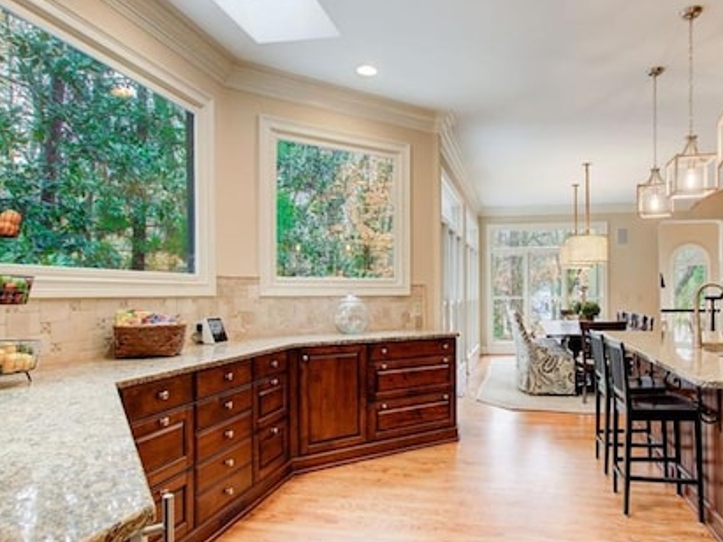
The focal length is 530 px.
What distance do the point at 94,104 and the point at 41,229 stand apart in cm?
79

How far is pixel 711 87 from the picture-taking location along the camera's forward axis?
13.4 feet

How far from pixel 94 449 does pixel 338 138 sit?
12.1ft

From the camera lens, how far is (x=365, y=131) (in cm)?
472

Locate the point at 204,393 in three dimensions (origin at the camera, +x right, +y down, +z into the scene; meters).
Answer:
(-0.76, 0.61, 2.72)

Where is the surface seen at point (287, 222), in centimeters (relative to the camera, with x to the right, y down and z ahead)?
(-57, -39, 442)

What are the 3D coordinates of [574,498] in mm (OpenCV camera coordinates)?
(1276, 1365, 2951)

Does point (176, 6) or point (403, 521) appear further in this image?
point (176, 6)

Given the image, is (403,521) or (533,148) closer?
(403,521)

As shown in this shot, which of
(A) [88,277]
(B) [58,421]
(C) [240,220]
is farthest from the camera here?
(C) [240,220]

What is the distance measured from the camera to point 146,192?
138 inches

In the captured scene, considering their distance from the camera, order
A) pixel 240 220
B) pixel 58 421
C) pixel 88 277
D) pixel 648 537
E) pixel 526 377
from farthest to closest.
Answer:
1. pixel 526 377
2. pixel 240 220
3. pixel 88 277
4. pixel 648 537
5. pixel 58 421

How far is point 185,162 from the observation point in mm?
3856

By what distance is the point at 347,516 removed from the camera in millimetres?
2913

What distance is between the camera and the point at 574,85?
13.8 feet

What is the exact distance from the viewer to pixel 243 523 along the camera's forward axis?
2916mm

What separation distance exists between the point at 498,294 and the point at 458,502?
7.71 meters

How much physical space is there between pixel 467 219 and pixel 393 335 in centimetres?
479

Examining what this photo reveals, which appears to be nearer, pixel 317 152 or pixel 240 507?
pixel 240 507

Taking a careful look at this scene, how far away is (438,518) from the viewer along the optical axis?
281 cm

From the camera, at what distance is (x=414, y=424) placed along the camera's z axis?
162 inches

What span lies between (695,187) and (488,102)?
1.98 metres

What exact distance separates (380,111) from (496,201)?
17.3 ft
